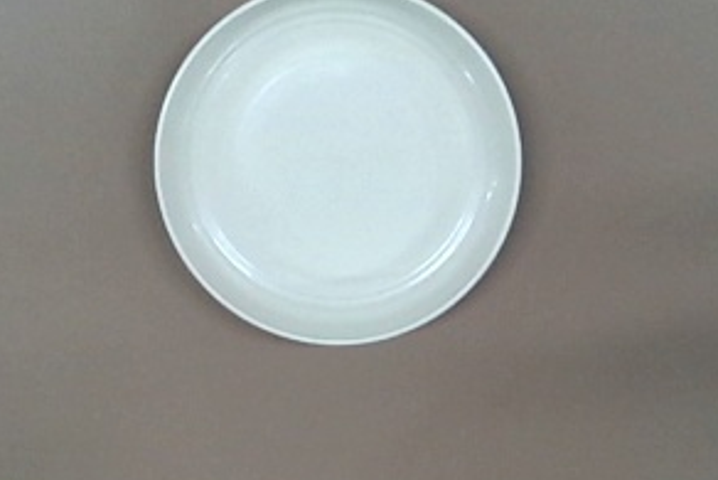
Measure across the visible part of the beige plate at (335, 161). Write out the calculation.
True size ≈ 20.0 cm
Edge pixels: (153, 163), (522, 163)
Size in the image = 522 - 153 = 369 px
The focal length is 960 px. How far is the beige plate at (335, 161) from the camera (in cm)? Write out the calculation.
Depth = focal length * true size / size in the image = 960 * 20.0 / 369 = 52.0 cm
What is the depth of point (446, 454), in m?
0.58
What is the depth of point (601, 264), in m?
0.55
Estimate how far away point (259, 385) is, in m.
0.57
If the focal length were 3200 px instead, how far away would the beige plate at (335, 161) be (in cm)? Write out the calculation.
Depth = focal length * true size / size in the image = 3200 * 20.0 / 369 = 173.4 cm
